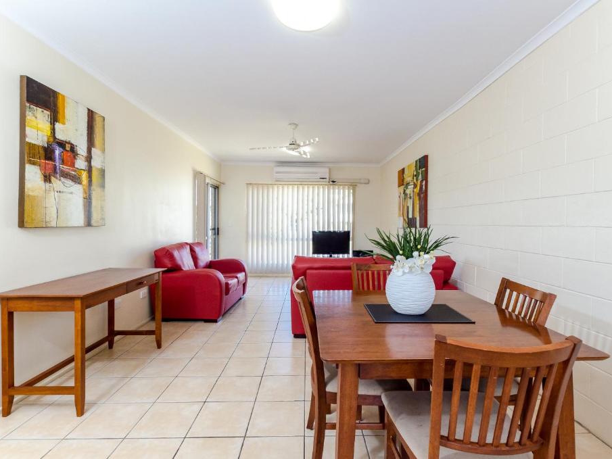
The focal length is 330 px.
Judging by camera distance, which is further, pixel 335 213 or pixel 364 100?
pixel 335 213

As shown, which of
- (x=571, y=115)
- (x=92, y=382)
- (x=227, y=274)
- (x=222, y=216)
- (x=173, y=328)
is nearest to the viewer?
(x=571, y=115)

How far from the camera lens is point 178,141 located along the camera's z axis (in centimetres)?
481

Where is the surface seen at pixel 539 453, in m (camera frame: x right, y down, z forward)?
(0.77, 0.74, 1.08)

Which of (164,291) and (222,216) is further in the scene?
(222,216)

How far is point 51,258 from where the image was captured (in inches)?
96.7

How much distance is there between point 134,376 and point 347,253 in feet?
15.4

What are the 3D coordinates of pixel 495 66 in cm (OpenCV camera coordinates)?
(158, -136, 272)

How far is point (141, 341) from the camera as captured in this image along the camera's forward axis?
3.33 meters

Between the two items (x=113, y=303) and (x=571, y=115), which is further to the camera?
(x=113, y=303)

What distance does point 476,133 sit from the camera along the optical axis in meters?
3.19

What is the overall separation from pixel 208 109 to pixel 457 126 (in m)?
2.82

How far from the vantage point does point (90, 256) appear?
9.49ft

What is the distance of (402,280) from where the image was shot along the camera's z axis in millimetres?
1695

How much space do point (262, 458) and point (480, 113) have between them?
3.28 m

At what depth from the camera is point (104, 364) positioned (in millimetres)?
2779

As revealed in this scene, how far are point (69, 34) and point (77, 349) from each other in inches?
85.4

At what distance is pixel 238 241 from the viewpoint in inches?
283

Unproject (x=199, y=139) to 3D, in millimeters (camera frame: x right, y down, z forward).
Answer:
(-1688, -1431, 5258)

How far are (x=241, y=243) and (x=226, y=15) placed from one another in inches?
214

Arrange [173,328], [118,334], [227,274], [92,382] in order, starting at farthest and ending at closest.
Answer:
[227,274] → [173,328] → [118,334] → [92,382]

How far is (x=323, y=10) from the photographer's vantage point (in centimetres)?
189

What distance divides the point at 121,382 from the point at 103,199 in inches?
62.4
